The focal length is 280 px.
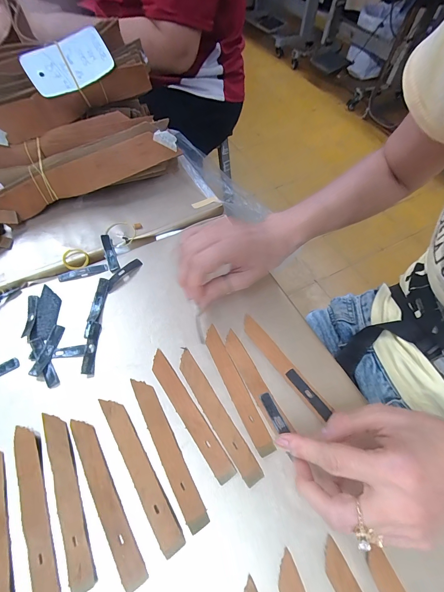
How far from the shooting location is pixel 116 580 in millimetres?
193

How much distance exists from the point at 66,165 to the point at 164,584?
41.4 cm

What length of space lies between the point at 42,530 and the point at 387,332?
1.230ft

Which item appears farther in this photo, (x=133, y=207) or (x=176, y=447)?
(x=133, y=207)

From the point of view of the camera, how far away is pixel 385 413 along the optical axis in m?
0.21

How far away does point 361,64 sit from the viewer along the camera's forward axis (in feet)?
6.74

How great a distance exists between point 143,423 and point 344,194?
1.061 ft

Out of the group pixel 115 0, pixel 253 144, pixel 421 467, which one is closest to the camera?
pixel 421 467

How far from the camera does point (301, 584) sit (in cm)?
19.8

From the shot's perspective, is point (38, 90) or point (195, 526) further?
point (38, 90)

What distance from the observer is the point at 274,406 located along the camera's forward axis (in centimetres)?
25.8

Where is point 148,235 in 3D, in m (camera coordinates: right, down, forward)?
(-0.095, -0.077, 0.363)

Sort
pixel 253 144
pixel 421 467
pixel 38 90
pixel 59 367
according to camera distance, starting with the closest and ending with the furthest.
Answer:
pixel 421 467 < pixel 59 367 < pixel 38 90 < pixel 253 144

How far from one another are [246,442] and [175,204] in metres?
0.30

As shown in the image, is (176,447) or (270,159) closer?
(176,447)

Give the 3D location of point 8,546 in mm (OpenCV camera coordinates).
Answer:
(-150, 176, 200)

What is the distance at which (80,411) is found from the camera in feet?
0.82

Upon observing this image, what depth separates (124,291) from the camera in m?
0.32

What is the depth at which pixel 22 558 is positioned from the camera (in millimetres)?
197

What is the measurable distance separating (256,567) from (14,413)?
0.753 feet

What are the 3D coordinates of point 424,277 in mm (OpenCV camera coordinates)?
(227, -21, 318)

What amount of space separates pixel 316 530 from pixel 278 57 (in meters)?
2.94

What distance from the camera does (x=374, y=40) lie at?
1.98 meters
